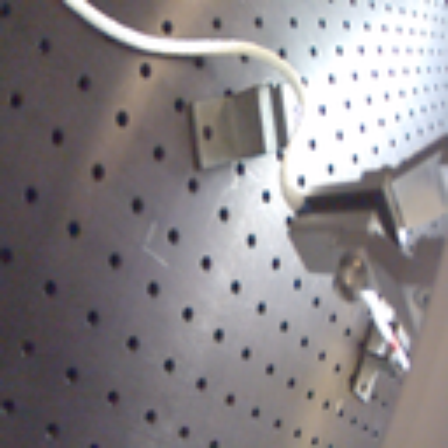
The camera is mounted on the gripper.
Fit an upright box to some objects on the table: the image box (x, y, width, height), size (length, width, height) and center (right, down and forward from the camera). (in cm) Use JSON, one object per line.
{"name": "metal bracket", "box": [189, 84, 105, 84], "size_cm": [5.2, 3.0, 2.8], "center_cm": [1.1, -4.2, 20.6]}

